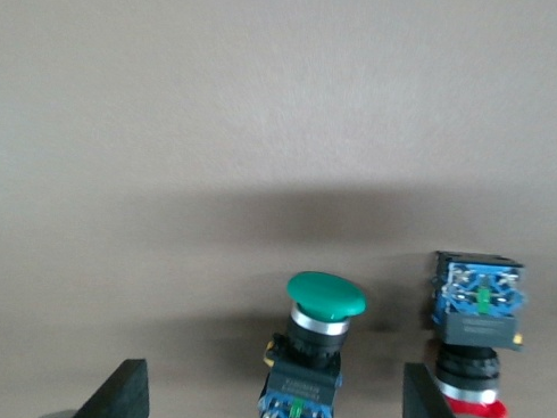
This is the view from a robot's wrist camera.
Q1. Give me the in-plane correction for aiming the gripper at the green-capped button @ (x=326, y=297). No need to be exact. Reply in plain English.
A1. Slide 20 millimeters right and 16 millimeters up.

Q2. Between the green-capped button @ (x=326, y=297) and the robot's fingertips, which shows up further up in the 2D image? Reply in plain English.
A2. The green-capped button @ (x=326, y=297) is further up in the 2D image.

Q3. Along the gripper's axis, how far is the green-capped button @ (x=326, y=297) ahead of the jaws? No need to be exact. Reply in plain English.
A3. Roughly 42 millimeters.

